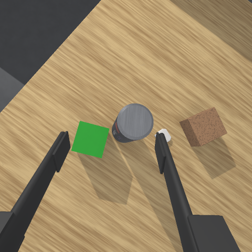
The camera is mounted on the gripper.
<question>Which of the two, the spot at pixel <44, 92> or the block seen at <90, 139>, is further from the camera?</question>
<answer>My answer is the spot at pixel <44, 92>.</answer>
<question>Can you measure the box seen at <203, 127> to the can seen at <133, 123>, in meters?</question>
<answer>Looks like 0.187 meters.</answer>
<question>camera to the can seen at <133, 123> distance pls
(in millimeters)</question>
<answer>That's 244 millimeters.</answer>
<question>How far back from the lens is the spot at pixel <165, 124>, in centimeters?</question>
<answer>I'd say 39.2 centimeters.</answer>
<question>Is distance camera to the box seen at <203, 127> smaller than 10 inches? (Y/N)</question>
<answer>N</answer>
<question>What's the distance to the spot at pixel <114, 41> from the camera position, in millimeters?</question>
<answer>Its depth is about 400 millimeters.</answer>
